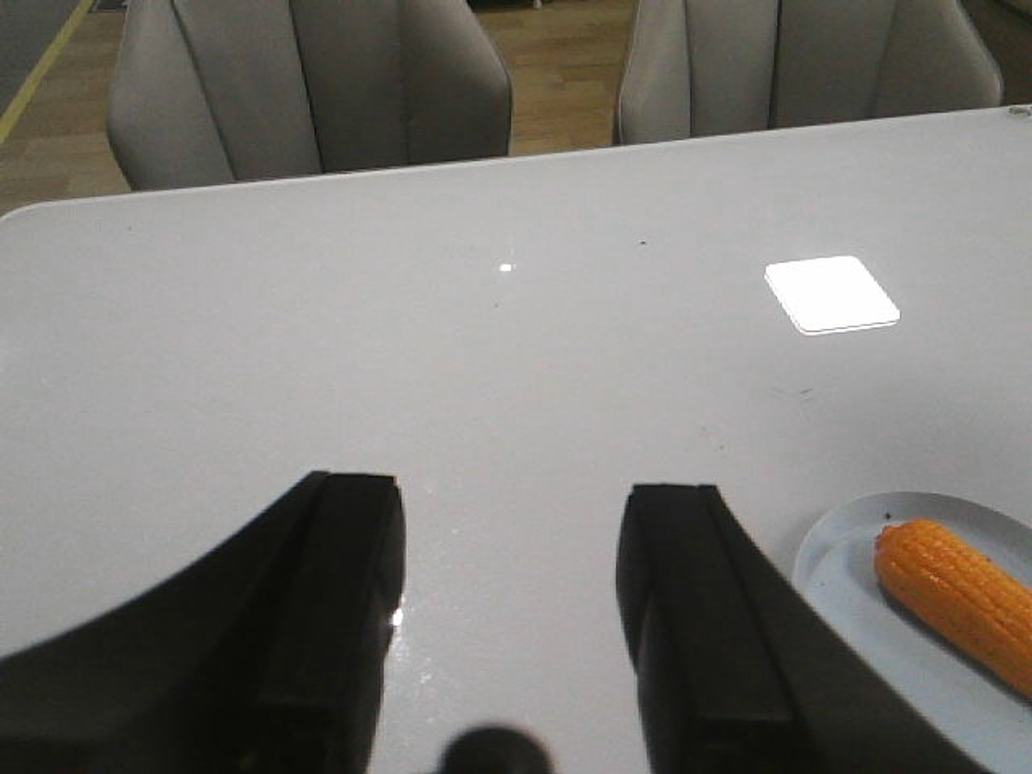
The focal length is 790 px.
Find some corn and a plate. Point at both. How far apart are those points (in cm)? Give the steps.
Corn: pixel (944, 581), depth ≈ 44.3 cm
Plate: pixel (961, 700), depth ≈ 42.7 cm
Difference in the image plane ≈ 6.0 cm
Depth difference = 44.3 - 42.7 = 1.6 cm
Total distance = √(difference in the image plane² + depth difference²) = √(6.0² + 1.6²) = 6.2 cm
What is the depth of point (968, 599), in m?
0.436
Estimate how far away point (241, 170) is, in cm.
103.5
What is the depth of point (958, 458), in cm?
55.3
